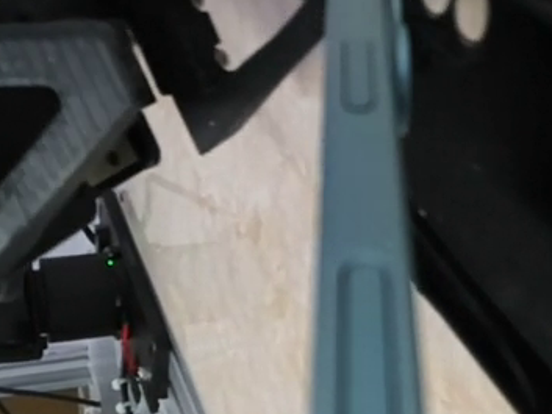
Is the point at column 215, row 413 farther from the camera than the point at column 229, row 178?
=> Yes.
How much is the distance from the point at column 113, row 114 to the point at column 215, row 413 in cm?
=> About 31.3 cm.
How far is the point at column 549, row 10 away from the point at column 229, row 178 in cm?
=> About 23.2 cm.
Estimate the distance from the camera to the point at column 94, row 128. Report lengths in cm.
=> About 13.9 cm.
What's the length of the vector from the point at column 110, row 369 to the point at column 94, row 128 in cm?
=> About 63.6 cm.
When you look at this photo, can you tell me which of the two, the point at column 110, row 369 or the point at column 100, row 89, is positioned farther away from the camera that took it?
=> The point at column 110, row 369.
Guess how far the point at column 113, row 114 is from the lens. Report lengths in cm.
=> About 13.7 cm.
